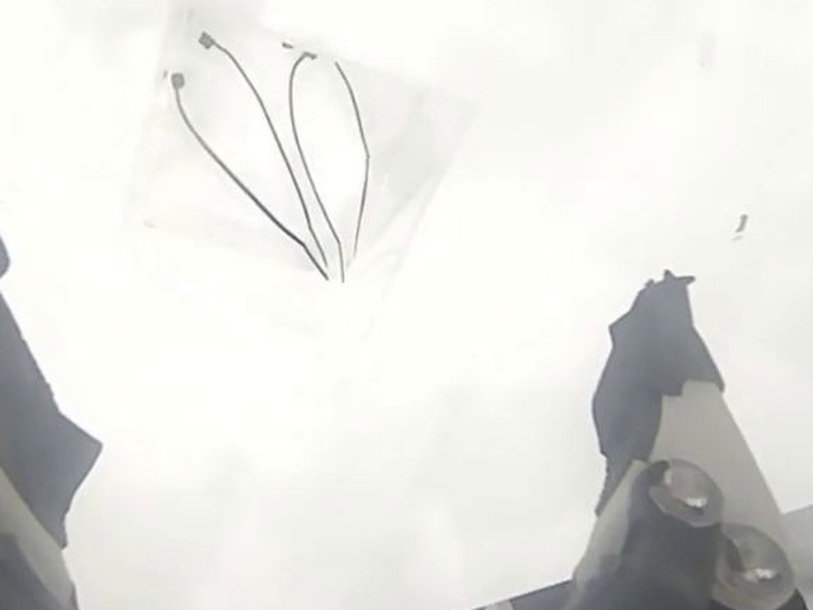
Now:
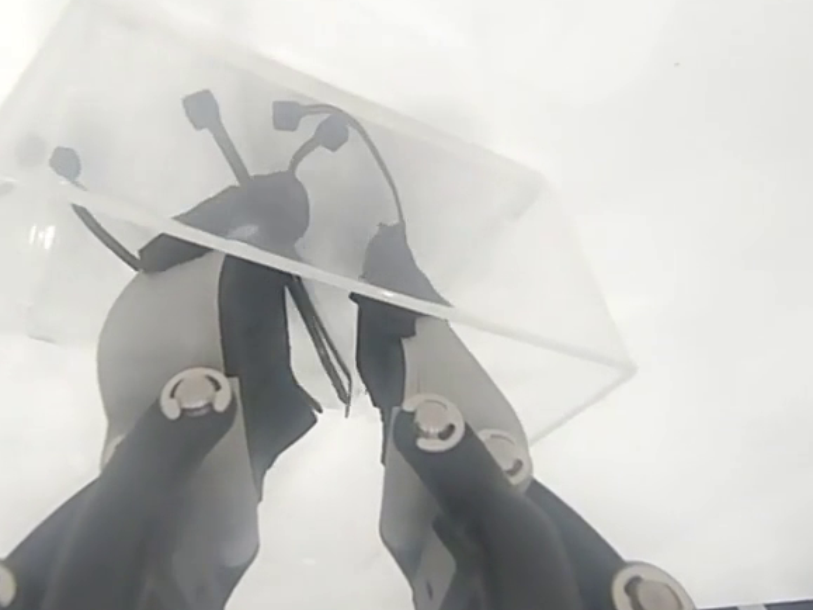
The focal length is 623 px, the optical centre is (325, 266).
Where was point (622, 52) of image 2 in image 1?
[449, 8]
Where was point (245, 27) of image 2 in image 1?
[266, 10]
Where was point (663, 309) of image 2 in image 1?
[526, 180]
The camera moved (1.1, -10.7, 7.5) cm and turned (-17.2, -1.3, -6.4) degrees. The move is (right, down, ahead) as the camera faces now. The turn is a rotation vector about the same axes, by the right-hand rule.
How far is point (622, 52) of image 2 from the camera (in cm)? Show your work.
In image 1: (449, 8)
Lens distortion: small
Corrected for the turn = (449, 8) rotated by (17.2, 1.3, 6.4) degrees = (535, -232)
Shift in y = -232 - 52 = -284 px
Pixels from centre = -232 - 266 = -498 px
Depth = (focal length × move down - pixels from centre × move ahead) / shift = (623 × (-10.7) - (-498) × 7.5) / (-284) = (-6666.1 - (-3735)) / (-284) = -2931.1 / (-284) = 10.3 cm
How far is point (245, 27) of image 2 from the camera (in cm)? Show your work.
In image 1: (266, 10)
Lens distortion: small
Corrected for the turn = (266, 10) rotated by (17.2, 1.3, 6.4) degrees = (316, -253)
Shift in y = -253 - 27 = -280 px
Pixels from centre = -253 - 266 = -519 px
Depth = (focal length × move down - pixels from centre × move ahead) / shift = (623 × (-10.7) - (-519) × 7.5) / (-280) = (-6666.1 - (-3892.5)) / (-280) = -2773.6 / (-280) = 9.9 cm
